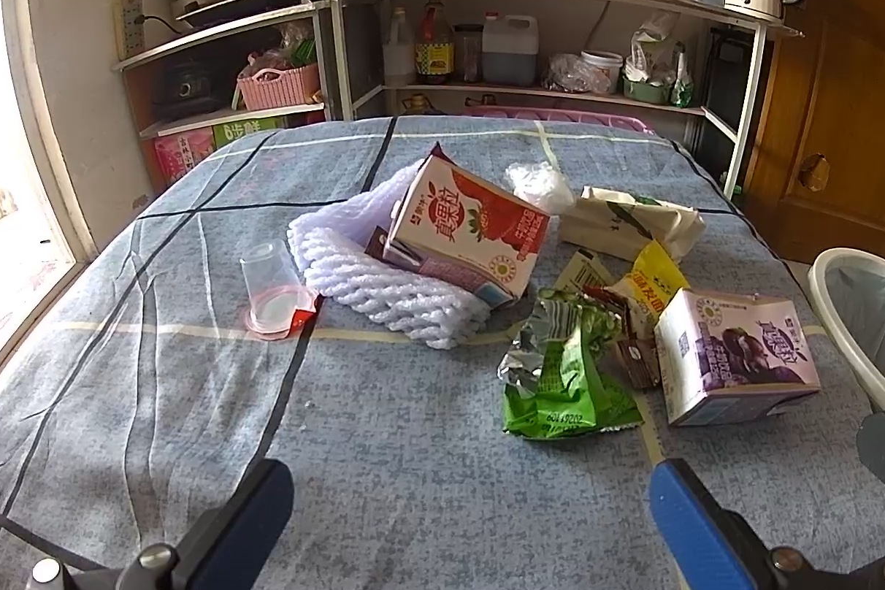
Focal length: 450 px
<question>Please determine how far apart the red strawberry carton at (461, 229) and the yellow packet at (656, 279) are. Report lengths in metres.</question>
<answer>Estimated: 0.104 m.</answer>
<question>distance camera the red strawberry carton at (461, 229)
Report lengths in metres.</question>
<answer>Depth: 0.215 m.</answer>
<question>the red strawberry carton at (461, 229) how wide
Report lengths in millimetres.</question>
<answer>It's about 73 mm across.</answer>
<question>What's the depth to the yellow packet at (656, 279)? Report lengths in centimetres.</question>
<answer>Maybe 22.1 cm.</answer>
